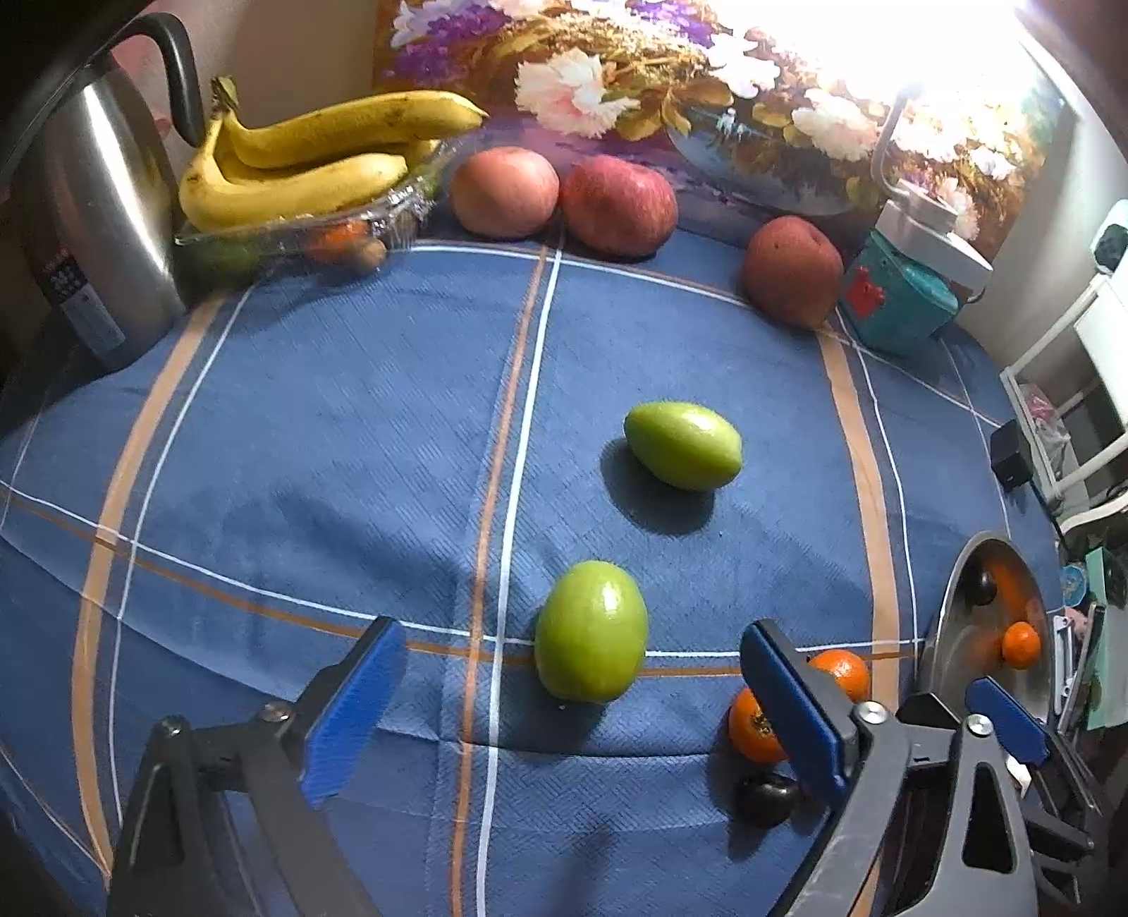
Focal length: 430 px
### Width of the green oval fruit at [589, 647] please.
3.7 cm

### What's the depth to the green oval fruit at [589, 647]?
12.8 cm

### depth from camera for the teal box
23.5 cm

